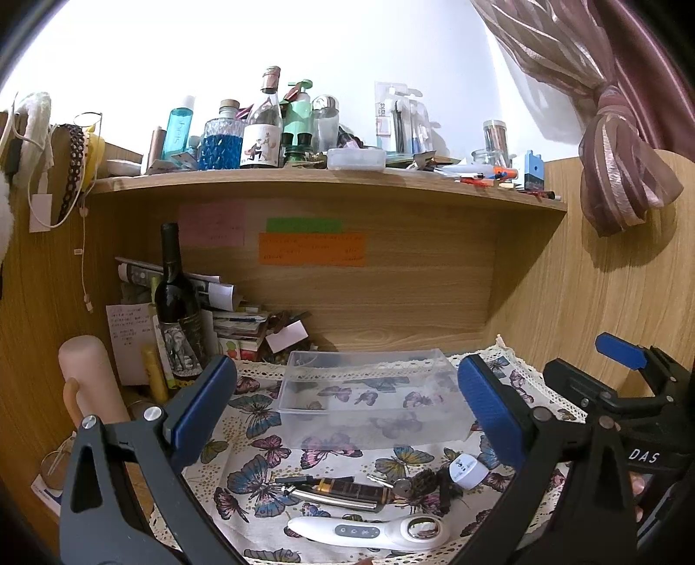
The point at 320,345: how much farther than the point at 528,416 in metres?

0.492 m

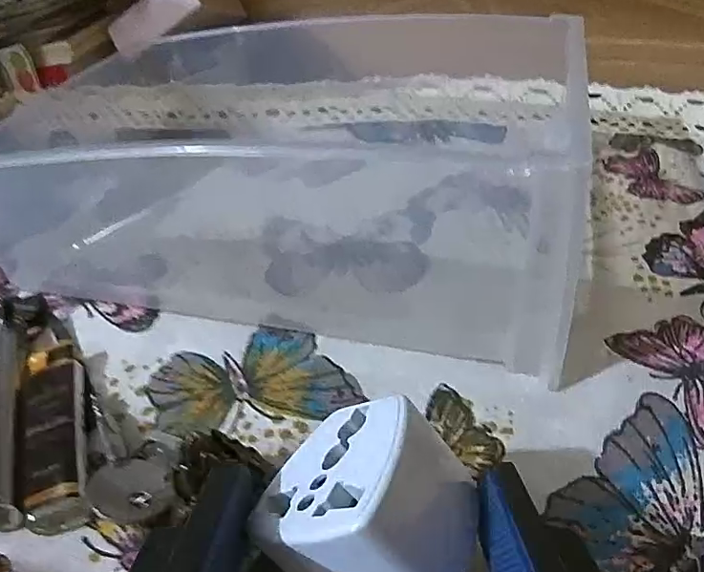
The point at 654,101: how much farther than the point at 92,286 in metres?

0.072 m

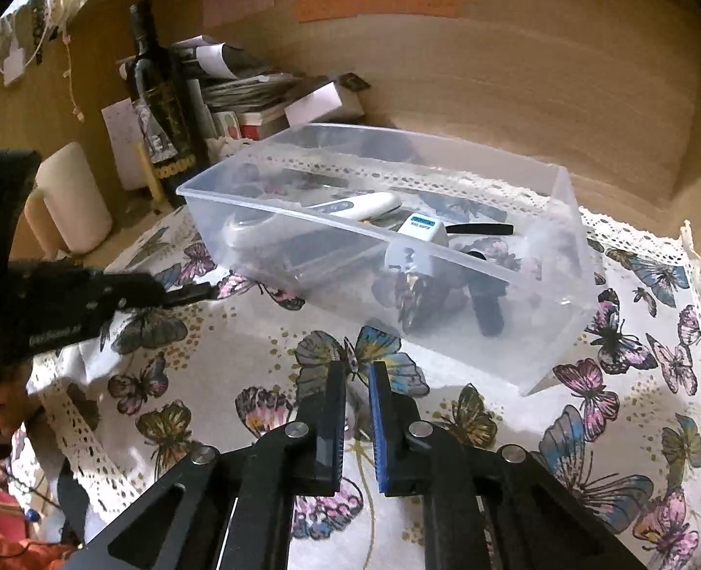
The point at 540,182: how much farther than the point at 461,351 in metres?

0.051 m

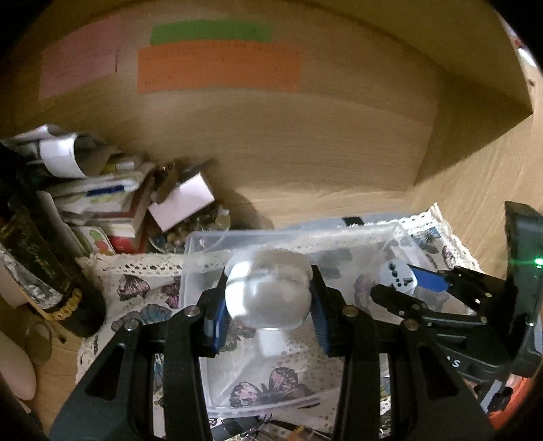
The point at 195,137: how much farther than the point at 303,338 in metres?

0.053 m

